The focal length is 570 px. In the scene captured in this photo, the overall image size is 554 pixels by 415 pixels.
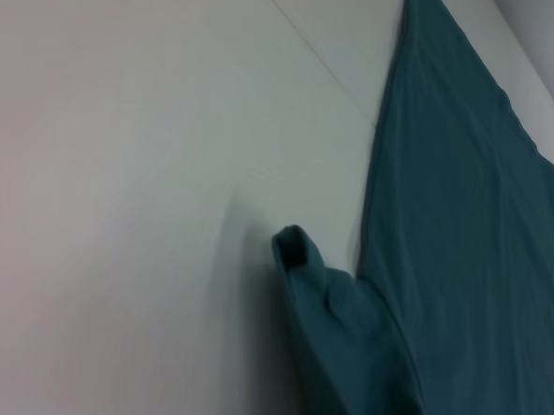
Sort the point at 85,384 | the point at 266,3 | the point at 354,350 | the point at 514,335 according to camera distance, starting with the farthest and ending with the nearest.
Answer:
the point at 514,335 > the point at 266,3 > the point at 354,350 > the point at 85,384

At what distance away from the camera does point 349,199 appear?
30.1cm

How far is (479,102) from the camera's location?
55.9 cm

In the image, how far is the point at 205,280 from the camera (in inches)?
7.91

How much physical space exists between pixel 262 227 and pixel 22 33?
0.112 metres

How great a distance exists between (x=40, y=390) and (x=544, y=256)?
0.484 metres

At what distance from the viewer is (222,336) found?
19.7 cm

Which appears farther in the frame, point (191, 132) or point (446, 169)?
point (446, 169)

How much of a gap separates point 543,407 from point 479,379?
0.314 feet

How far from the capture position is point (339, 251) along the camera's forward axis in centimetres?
27.5

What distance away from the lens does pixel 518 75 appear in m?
0.772

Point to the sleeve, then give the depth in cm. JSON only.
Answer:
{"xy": [336, 325], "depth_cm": 24.5}

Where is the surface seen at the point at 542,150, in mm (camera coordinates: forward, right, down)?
(702, 324, -69)

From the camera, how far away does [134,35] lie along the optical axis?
22.0cm

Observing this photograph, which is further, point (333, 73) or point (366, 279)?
point (333, 73)

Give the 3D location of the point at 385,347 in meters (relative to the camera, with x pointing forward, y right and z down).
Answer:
(0.268, 0.051, 0.066)

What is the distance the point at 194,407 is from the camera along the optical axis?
0.179 m
